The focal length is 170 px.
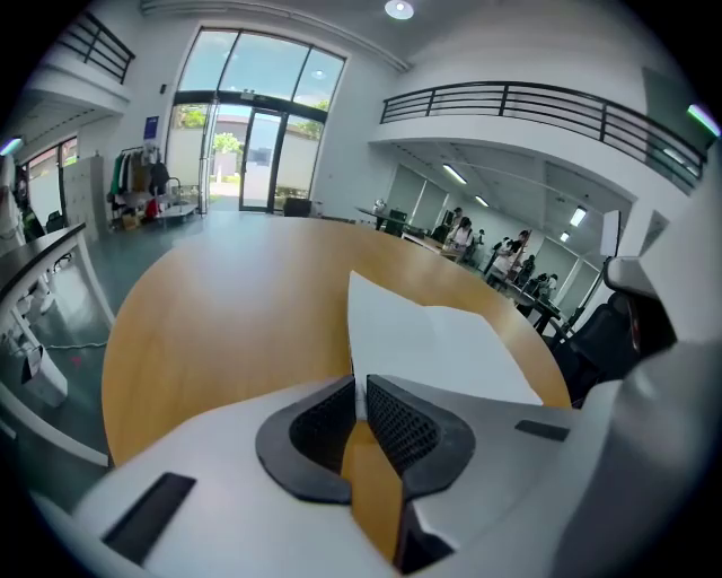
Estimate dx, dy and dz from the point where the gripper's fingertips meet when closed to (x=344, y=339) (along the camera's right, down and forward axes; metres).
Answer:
(-0.024, 0.000, 0.078)

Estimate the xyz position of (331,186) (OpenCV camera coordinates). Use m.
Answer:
(-0.641, -2.464, 3.539)

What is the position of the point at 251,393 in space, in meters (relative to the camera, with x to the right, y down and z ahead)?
(-0.087, 0.081, 0.111)

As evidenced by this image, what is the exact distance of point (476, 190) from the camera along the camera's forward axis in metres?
3.988

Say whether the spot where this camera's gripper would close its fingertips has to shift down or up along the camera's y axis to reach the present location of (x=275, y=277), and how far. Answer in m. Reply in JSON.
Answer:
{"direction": "up", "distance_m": 0.078}

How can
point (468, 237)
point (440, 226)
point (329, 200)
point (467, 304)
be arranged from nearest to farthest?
point (467, 304) < point (468, 237) < point (329, 200) < point (440, 226)

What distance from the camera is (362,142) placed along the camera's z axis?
3.181m

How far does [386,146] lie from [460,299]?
15.817ft

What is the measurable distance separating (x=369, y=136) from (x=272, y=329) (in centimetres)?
476.1

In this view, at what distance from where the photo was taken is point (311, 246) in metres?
0.388

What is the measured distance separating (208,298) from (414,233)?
324.8 centimetres

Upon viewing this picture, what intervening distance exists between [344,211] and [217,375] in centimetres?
449.6

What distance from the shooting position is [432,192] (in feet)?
16.528

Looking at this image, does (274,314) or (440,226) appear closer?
(274,314)

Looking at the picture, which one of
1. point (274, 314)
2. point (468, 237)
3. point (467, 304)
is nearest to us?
point (274, 314)

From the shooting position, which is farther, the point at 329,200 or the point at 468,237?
the point at 329,200

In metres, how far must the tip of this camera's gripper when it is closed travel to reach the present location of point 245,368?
0.110

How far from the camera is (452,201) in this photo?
531.7 cm

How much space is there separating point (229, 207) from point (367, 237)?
395.9 cm

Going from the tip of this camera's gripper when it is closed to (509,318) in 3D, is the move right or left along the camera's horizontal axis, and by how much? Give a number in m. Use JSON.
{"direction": "right", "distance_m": 0.397}

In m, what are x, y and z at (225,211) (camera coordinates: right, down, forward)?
(-2.798, -1.702, 2.811)

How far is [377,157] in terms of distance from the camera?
354.5 centimetres

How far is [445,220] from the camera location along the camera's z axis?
577.1 centimetres

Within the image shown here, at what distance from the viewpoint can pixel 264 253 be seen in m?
0.302

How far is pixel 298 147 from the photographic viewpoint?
283.9cm

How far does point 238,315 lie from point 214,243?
24.1 centimetres

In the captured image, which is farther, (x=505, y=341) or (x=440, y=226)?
(x=440, y=226)
